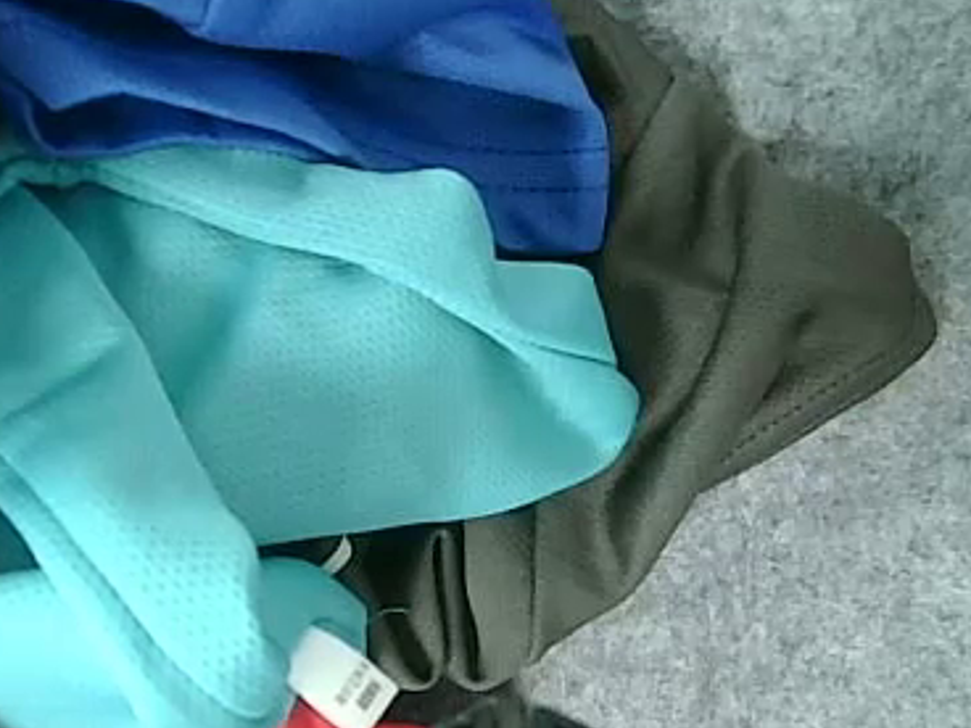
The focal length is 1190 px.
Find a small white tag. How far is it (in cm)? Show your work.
Pixel: (339, 681)
Opposite edges: (294, 652), (380, 713)
Apparent size = √((380 - 294)² + (713 - 652)²) = 105 px
Physical size ≈ 1.4 cm
Distance = focal length × physical size / apparent size = 1190 × 1.4 / 105 = 15.9 cm
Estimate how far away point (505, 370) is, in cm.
17.4
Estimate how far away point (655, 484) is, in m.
0.209
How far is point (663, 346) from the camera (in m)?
0.206
